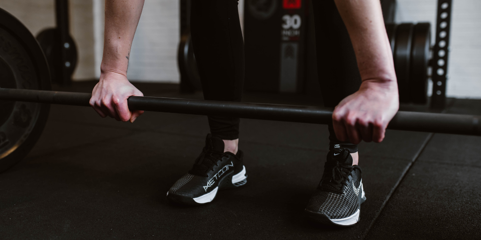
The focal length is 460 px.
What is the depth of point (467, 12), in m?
3.24
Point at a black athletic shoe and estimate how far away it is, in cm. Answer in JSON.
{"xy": [209, 175], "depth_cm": 105.6}
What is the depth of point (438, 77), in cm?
257.5
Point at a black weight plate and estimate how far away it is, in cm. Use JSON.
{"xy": [420, 63], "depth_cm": 226.0}
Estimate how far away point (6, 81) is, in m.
1.21
